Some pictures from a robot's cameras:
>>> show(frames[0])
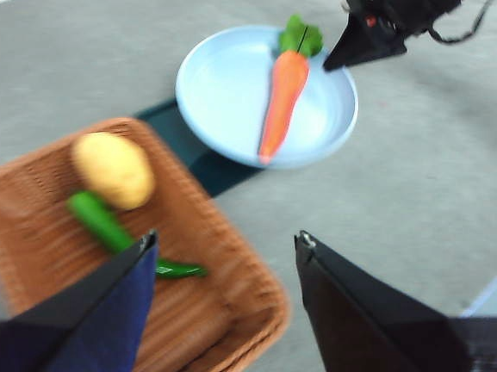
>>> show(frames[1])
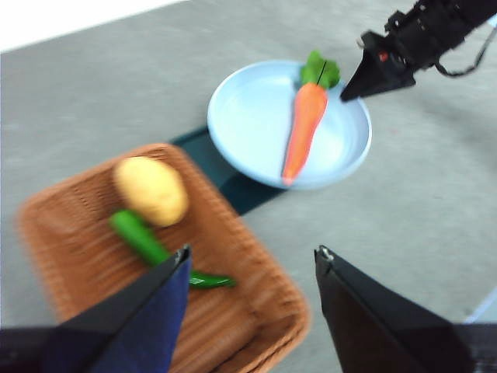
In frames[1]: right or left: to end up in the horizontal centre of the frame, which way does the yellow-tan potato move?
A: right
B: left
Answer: A: right
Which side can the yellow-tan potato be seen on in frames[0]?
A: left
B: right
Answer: A: left
